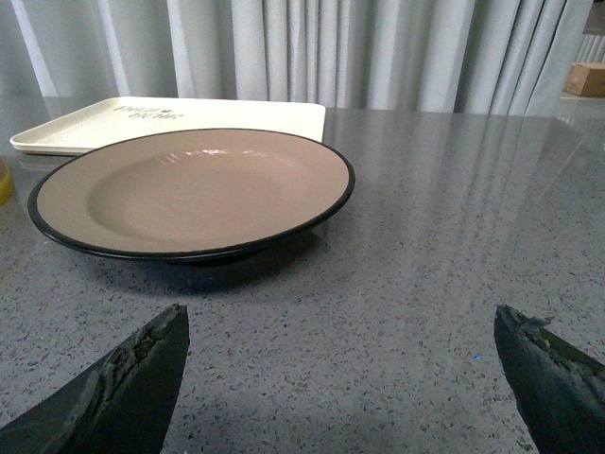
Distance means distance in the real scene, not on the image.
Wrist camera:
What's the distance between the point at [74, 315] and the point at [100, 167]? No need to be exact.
13 centimeters
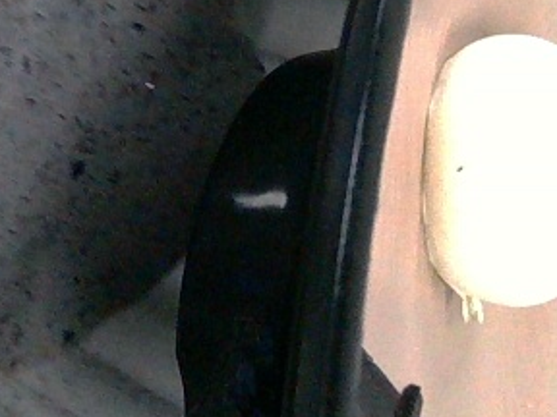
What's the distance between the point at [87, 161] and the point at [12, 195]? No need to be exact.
2 centimeters
